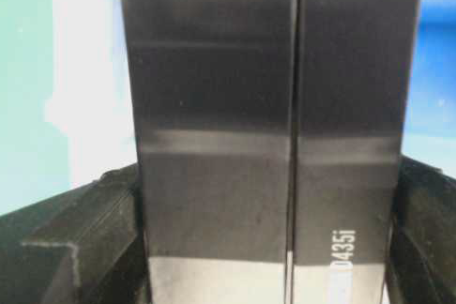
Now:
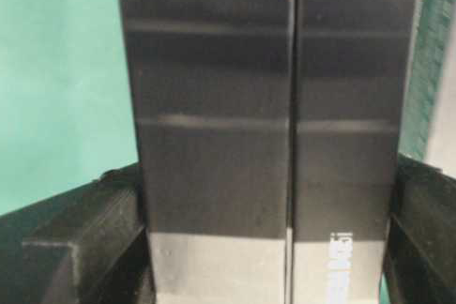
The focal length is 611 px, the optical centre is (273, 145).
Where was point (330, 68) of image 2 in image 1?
moved
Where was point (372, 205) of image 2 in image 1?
moved
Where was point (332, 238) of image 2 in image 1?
moved
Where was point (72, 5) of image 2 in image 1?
hidden
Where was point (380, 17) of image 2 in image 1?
moved
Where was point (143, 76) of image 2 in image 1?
moved
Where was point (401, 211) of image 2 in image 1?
on the gripper
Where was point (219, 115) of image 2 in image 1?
moved
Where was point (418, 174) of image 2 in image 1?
on the gripper
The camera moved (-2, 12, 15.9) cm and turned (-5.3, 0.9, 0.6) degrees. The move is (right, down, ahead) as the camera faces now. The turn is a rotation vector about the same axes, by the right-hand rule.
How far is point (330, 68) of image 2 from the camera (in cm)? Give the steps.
Match in image 1: it moved, so can't triangulate
Depth: about 10.6 cm
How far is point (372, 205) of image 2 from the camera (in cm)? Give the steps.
Match in image 1: it moved, so can't triangulate
Depth: about 12.1 cm
